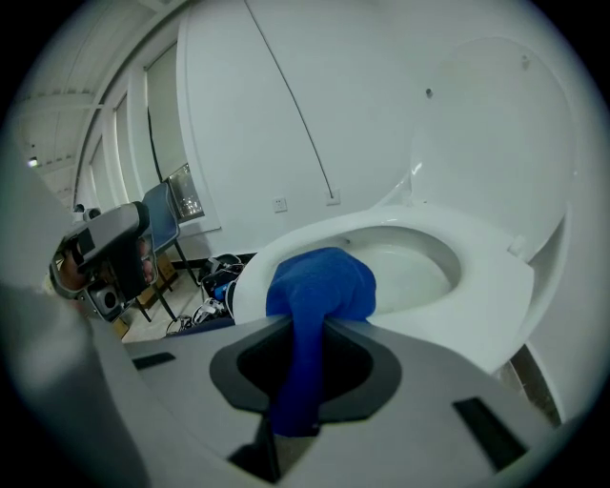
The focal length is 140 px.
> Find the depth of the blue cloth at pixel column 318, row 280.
about 4.1 in
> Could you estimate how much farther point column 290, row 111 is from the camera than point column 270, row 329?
about 22.2 in
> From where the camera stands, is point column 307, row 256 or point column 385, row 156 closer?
point column 307, row 256
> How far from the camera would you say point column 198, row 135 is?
about 28.5 in
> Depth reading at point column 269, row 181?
about 33.4 in
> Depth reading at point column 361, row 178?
about 30.7 in
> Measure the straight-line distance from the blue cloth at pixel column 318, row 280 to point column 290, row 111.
about 37.7 in
